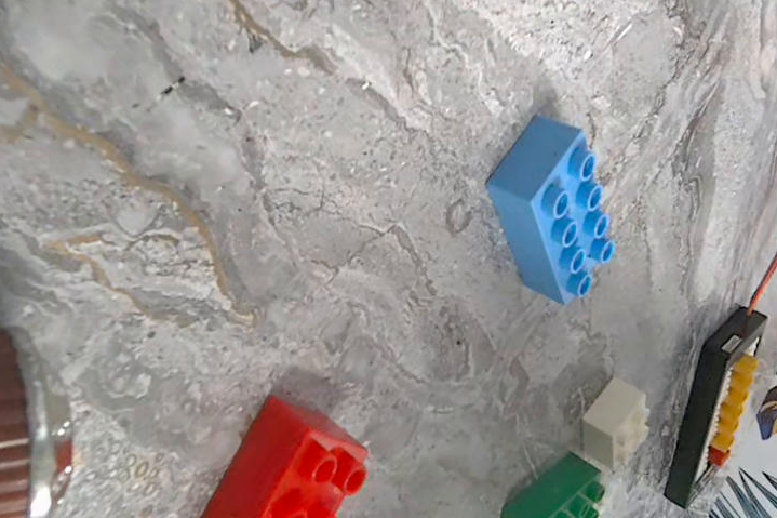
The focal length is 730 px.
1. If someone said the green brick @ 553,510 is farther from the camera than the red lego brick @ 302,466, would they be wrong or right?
Right
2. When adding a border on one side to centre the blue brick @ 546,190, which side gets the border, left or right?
Right
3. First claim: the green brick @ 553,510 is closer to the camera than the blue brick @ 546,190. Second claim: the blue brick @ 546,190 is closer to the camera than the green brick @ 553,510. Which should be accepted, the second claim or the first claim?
The second claim
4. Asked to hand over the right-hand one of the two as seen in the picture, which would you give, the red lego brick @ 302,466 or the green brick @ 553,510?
The green brick
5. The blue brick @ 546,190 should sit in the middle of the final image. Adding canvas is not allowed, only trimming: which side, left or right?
Left
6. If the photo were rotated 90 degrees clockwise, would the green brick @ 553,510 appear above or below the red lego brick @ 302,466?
Below
